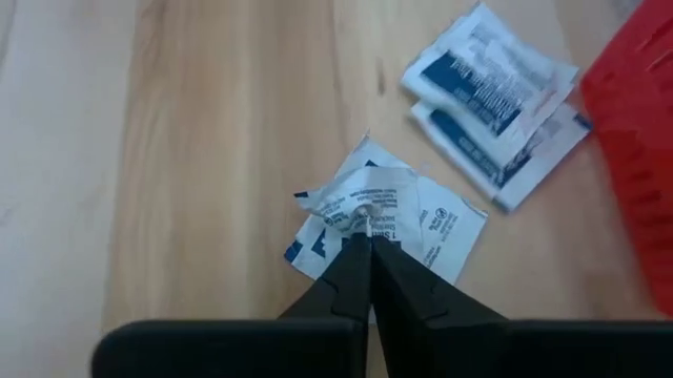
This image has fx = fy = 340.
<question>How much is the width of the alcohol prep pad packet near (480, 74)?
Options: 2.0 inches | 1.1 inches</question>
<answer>2.0 inches</answer>
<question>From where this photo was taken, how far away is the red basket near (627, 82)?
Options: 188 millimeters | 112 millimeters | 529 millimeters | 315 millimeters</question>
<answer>112 millimeters</answer>
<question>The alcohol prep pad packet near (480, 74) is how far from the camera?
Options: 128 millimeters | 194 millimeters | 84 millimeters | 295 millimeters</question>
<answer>128 millimeters</answer>
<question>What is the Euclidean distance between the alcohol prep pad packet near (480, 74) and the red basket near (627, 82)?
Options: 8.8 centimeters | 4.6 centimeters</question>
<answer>4.6 centimeters</answer>
